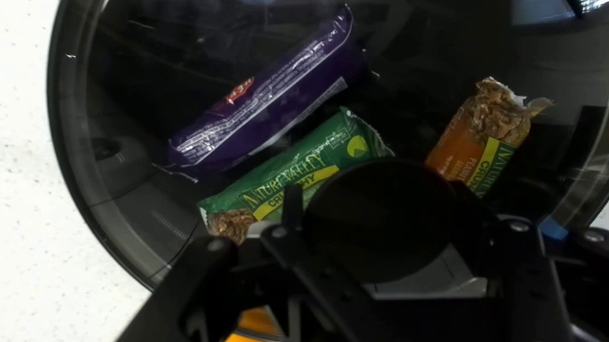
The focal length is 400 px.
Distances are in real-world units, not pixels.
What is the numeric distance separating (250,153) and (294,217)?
107 millimetres

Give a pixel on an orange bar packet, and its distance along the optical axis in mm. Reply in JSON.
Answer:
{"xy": [473, 145], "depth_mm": 248}

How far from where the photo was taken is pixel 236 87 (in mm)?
247

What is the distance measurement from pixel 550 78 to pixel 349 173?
16.5cm

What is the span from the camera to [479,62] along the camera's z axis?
0.796ft

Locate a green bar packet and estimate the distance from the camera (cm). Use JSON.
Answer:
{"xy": [274, 171], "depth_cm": 25.6}

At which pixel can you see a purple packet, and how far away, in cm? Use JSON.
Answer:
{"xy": [274, 91], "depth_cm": 22.1}

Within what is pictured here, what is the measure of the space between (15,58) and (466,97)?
274 mm

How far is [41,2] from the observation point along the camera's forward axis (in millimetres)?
222

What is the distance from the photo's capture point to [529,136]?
0.257m

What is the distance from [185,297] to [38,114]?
22.3cm

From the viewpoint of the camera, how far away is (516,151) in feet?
0.857

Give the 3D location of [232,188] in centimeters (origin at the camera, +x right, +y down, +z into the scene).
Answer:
(-4.8, 1.1, 26.7)

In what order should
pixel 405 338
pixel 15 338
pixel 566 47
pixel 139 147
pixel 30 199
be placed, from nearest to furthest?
pixel 405 338 → pixel 566 47 → pixel 139 147 → pixel 30 199 → pixel 15 338

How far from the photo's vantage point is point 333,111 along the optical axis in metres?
0.257

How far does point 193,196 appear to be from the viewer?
281 mm

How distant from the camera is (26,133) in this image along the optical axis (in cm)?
26.0

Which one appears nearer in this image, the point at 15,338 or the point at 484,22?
the point at 484,22

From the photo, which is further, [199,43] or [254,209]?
[254,209]

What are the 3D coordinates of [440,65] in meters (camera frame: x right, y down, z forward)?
(0.082, -0.064, 0.245)
